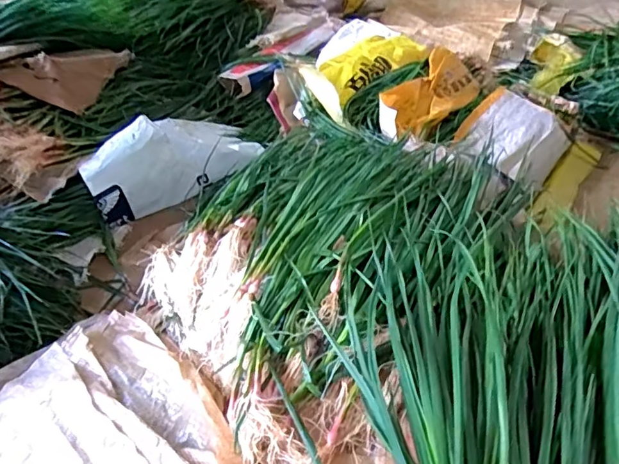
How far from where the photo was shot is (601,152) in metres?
1.35

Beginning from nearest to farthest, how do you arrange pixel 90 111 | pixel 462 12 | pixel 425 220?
1. pixel 425 220
2. pixel 90 111
3. pixel 462 12

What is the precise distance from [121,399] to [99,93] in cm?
92.0

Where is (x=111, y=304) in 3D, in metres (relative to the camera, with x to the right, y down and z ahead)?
(-0.417, 0.153, 1.030)

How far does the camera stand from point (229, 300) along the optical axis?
2.368ft

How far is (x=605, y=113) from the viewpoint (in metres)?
1.43

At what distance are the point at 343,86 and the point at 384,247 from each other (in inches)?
29.81

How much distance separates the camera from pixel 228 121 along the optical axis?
61.25 inches

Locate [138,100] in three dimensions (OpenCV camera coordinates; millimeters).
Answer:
(-485, -372, 1388)

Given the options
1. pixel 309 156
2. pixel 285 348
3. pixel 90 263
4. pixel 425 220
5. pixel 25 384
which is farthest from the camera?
pixel 90 263

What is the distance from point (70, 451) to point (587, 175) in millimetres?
1292

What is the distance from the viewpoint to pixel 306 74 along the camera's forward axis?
136.4 centimetres

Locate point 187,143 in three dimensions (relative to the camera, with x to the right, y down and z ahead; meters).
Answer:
(-0.321, -0.231, 1.284)

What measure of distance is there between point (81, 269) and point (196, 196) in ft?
1.11

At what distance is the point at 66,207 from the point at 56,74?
1.293 ft

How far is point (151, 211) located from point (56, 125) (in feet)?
1.05

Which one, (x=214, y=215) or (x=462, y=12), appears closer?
(x=214, y=215)

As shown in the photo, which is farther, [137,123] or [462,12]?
[462,12]

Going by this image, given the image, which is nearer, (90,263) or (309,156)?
(309,156)

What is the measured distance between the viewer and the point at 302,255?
0.72 meters

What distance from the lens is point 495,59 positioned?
1831 millimetres

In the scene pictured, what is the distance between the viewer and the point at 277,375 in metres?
0.62

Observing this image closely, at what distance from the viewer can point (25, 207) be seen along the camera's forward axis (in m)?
1.12
